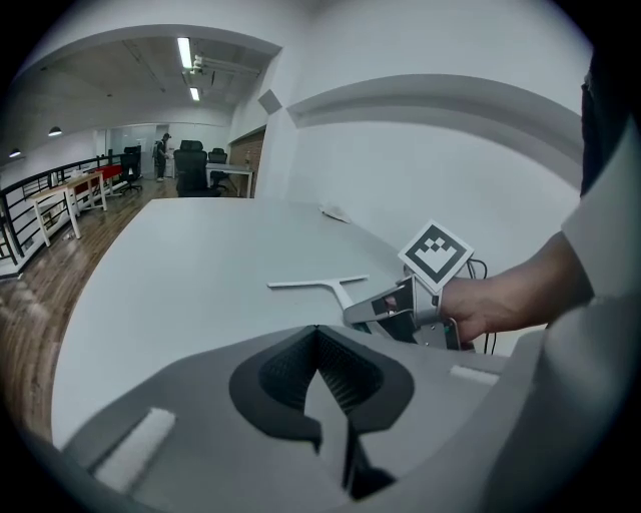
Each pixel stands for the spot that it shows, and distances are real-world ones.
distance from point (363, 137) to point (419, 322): 95.0 cm
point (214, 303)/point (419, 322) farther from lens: point (214, 303)
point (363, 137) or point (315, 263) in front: point (315, 263)
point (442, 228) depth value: 13.8 cm
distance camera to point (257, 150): 219.9 cm
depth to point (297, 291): 29.3 cm
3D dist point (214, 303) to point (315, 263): 24.9 cm
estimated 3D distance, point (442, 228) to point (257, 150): 294.3 cm
